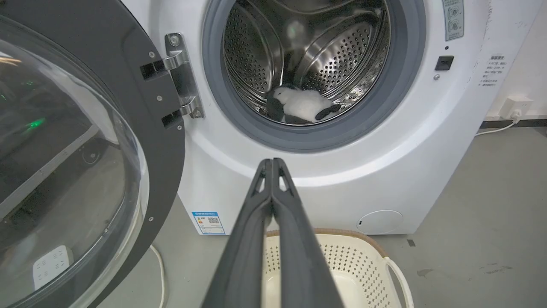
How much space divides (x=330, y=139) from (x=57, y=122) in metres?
0.399

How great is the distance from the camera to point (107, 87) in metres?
0.238

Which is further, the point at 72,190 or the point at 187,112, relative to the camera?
the point at 187,112

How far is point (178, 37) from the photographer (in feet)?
1.011

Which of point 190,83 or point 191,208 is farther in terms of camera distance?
point 191,208

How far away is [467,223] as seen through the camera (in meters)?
0.595

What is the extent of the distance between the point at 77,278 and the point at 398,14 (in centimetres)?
54.9

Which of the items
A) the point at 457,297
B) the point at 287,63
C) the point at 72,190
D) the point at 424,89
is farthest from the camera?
the point at 287,63

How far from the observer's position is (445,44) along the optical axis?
29.5 centimetres

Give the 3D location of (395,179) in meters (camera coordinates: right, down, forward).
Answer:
(0.264, 0.064, 0.433)

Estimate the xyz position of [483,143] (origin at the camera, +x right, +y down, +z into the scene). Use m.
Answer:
(0.927, -0.023, 0.859)

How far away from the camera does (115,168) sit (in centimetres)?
27.9

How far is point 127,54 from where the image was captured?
24.7 cm

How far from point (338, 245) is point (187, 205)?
378 mm

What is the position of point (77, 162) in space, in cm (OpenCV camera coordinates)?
(-24.0, 1.8, 25.2)

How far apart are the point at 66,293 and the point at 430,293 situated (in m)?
0.686

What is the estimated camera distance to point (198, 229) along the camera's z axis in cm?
59.8

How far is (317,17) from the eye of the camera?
1.933 feet

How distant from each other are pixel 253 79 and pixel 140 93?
0.446 metres

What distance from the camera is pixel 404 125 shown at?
1.239ft

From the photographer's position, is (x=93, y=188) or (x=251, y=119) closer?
(x=93, y=188)

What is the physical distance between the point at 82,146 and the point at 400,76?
0.457 meters

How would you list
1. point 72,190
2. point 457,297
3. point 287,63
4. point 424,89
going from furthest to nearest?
1. point 287,63
2. point 457,297
3. point 424,89
4. point 72,190
